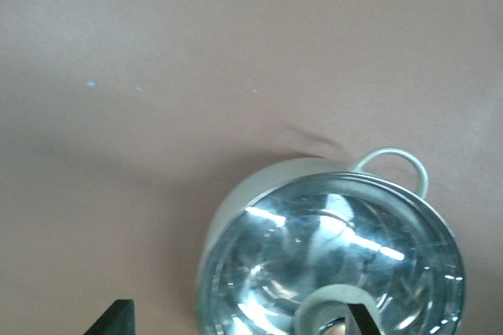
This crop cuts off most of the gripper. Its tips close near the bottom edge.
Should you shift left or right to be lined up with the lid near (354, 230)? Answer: Hmm, right.
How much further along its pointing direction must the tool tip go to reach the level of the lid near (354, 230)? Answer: 23.1 cm along the approach axis.
